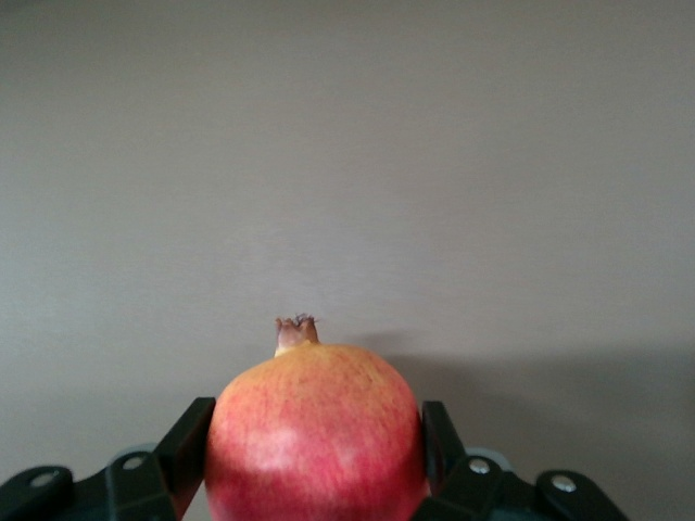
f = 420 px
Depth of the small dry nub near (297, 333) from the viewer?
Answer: 0.153m
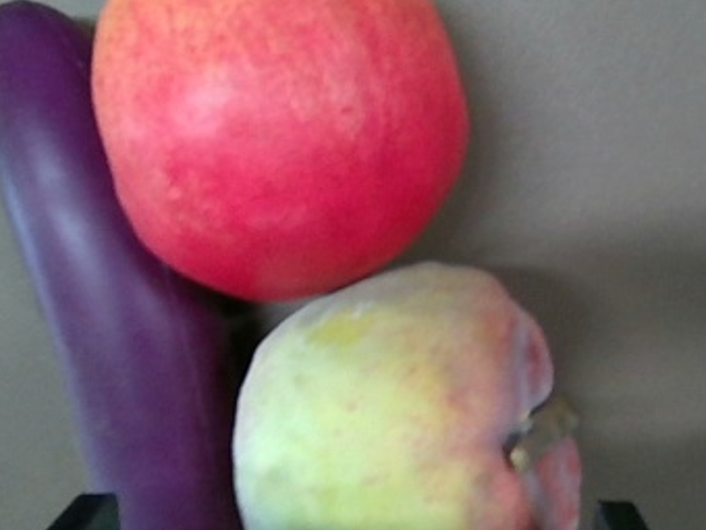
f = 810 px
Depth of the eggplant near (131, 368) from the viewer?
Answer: 0.182m
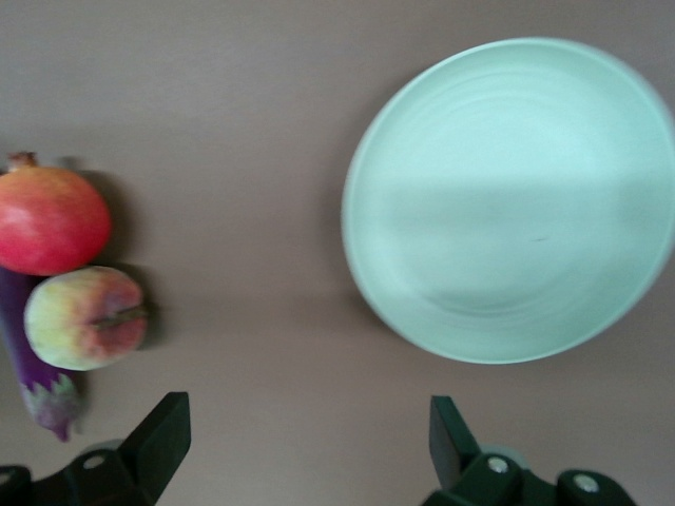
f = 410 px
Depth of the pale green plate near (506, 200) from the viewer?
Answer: 0.299m
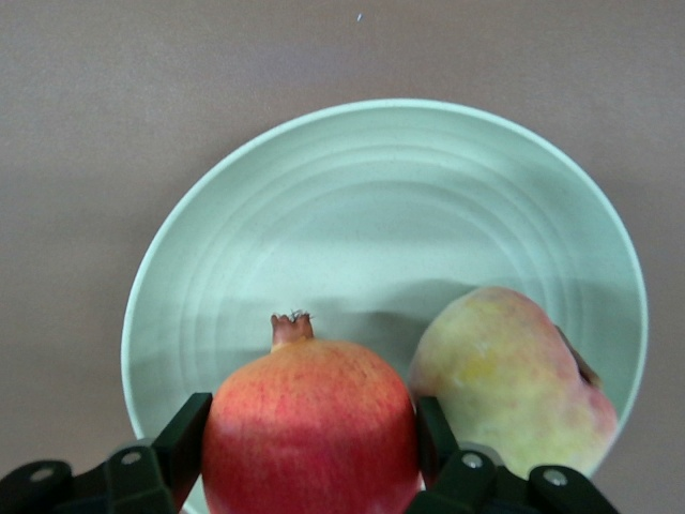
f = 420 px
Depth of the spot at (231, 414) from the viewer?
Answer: 0.128m
